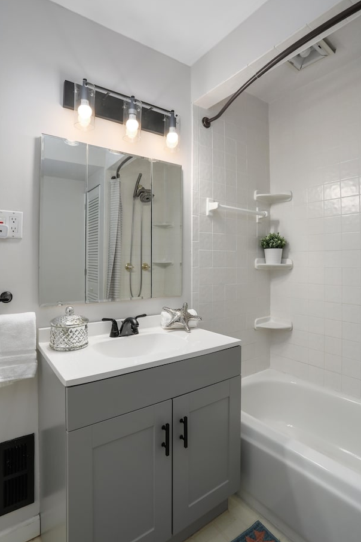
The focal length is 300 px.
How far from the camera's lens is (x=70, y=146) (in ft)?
4.84

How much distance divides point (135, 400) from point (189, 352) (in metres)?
0.29

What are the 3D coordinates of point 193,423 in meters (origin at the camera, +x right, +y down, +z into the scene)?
(0.06, 0.66, 1.30)

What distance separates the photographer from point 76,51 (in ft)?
4.97

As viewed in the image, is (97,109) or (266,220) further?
(266,220)

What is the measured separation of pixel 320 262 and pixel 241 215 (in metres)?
0.65

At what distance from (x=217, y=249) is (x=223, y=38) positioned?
4.06 ft

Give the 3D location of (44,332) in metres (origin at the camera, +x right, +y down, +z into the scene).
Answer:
(-0.64, 0.29, 1.41)

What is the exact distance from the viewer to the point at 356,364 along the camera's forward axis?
194cm

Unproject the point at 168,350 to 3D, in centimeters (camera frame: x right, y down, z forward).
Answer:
(-5, 35, 134)

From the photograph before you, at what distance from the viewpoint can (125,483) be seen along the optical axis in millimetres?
1100

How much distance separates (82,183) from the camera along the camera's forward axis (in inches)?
59.4

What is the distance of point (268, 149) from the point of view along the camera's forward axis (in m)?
2.46

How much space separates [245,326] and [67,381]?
1.57 meters

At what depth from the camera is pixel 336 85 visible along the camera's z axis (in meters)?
2.01

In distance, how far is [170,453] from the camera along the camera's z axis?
4.00 ft

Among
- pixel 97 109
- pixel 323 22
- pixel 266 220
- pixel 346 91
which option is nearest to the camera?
pixel 323 22

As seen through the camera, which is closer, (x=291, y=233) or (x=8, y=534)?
(x=8, y=534)

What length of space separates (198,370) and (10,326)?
2.70 ft

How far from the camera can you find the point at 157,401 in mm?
1180

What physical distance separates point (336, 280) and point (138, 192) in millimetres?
1442

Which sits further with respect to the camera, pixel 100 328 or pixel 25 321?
pixel 100 328

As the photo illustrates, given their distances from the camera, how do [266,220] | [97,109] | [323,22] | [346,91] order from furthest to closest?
[266,220] > [346,91] > [97,109] > [323,22]
